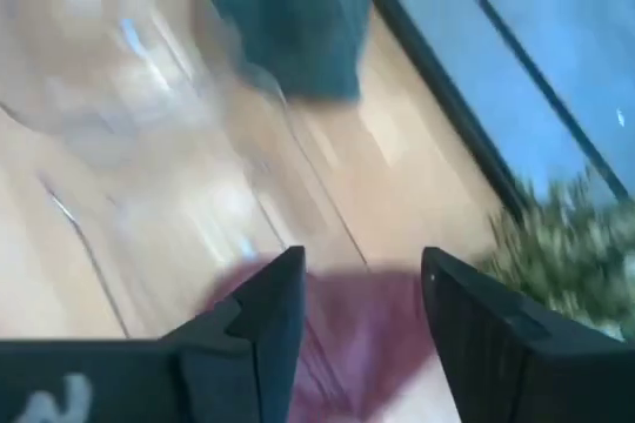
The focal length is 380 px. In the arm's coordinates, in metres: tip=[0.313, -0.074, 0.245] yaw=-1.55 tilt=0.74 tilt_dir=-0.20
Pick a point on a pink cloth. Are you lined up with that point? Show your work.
Pink cloth: at (367, 346)
Spot straight below the gripper: (315, 309)
Error right in the image ≈ 0.023 m
Error up in the image ≈ -0.016 m
Image right, in the arm's axes = (cos(yaw), sin(yaw)) = (cos(-1.55), sin(-1.55)) = (0.021, -1.000)
Image up, in the arm's axes = (-sin(yaw), cos(yaw)) = (1.000, 0.021)
Move = error right × image right + error up × image up = 0.023 × (0.021, -1.000) + (-0.016) × (1.000, 0.021) = (-0.016, -0.023) m
New position = tip + move = (0.313, -0.074) + (-0.016, -0.023) = (0.297, -0.097) m
Distance to move = √((-0.016)² + (-0.023)²) = 0.028 m
Lined up (within 0.02 m)? 0.028 ≥ 0.02, so no
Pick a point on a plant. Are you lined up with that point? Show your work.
Plant: at (602, 260)
Spot straight below the gripper: (315, 309)
Error right in the image ≈ 0.165 m
Error up in the image ≈ 0.031 m
Image right, in the arm's axes = (cos(yaw), sin(yaw)) = (cos(-1.55), sin(-1.55)) = (0.021, -1.000)
Image up, in the arm's axes = (-sin(yaw), cos(yaw)) = (1.000, 0.021)
Move = error right × image right + error up × image up = 0.165 × (0.021, -1.000) + 0.031 × (1.000, 0.021) = (0.034, -0.164) m
New position = tip + move = (0.313, -0.074) + (0.034, -0.164) = (0.347, -0.238) m
Distance to move = √(0.034² + (-0.164)²) = 0.167 m
Lined up (within 0.02 m)? 0.167 ≥ 0.02, so no
